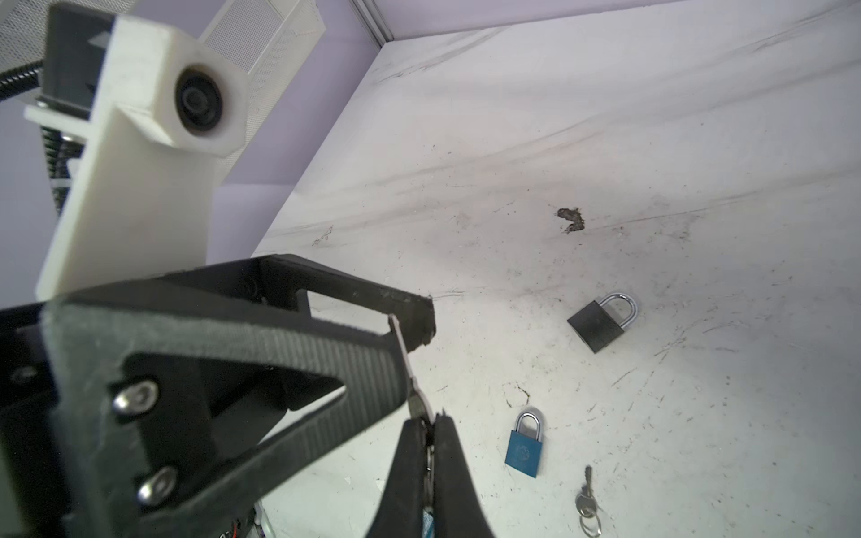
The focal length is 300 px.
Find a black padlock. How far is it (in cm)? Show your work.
Pixel: (596, 327)
Edge pixels: (580, 337), (633, 299)
Apparent span = √((633 − 580)² + (337 − 299)²) = 65 px
Actual span ≈ 5.2 cm
Distance from the camera = focal length × actual span ÷ apparent span = 300 × 5.2 ÷ 65 = 24.0 cm
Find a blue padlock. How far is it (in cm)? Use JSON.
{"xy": [524, 447], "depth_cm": 24.1}
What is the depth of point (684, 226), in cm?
25.4
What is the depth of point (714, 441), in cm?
19.9
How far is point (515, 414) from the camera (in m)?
0.263
